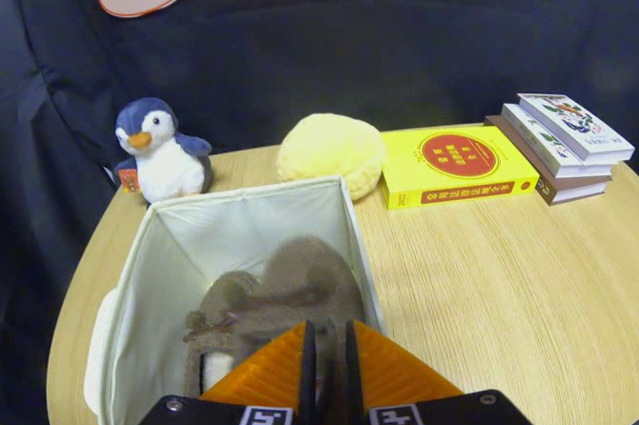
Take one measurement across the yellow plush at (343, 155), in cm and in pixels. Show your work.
True size ≈ 14.4 cm
Opposite edges: (283, 140), (383, 166)
Size in the image = √((383 - 283)² + (166 - 140)²) = 103 px
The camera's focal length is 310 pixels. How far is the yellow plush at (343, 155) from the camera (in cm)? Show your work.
Depth = focal length × true size / size in the image = 310 × 14.4 / 103 = 43.3 cm
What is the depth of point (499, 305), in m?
0.307
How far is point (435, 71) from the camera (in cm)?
58.6
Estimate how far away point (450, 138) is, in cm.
51.8
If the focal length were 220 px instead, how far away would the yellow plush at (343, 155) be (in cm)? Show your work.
Depth = focal length × true size / size in the image = 220 × 14.4 / 103 = 30.8 cm
